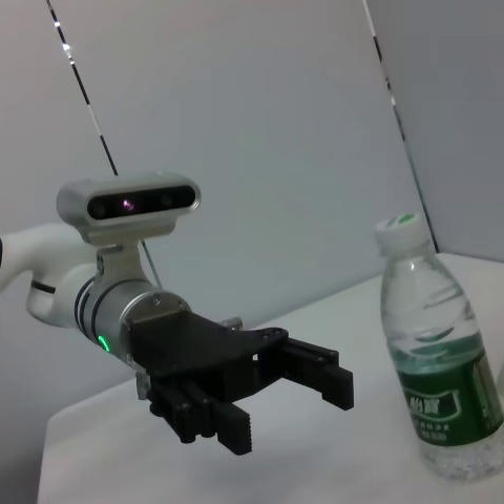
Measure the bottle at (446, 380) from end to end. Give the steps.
Real size: about 17.7 cm
Endpoints: (395, 217), (477, 476)
Apparent size = sqrt((477 - 395)^2 + (476 - 217)^2) = 272 px
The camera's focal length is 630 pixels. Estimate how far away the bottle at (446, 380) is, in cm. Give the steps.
Distance from the camera = focal length * real size / apparent size = 630 * 17.7 / 272 = 41.0 cm
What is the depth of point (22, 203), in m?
0.791
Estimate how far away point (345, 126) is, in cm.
88.9
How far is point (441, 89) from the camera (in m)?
0.784
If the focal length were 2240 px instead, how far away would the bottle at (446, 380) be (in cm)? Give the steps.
Distance from the camera = focal length * real size / apparent size = 2240 * 17.7 / 272 = 145.8 cm
